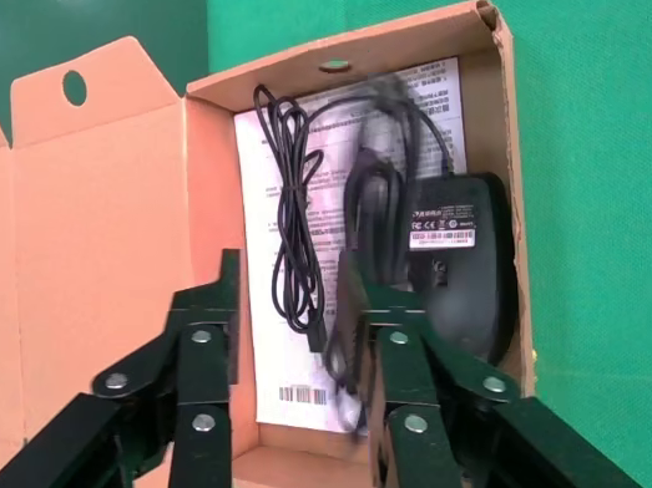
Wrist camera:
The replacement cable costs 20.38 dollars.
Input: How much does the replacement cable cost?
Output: The replacement cable costs 20.38 dollars.
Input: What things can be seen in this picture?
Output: There is an open cardboard box, black cables, a black device with a label, a printed white sheet, a green surface and black gripper jaws.
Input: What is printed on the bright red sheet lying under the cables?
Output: The sheet is white, not red.
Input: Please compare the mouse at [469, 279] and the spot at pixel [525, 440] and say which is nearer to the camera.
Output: spot at pixel [525, 440]
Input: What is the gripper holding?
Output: The jaws are open and nothing is clearly held between them.
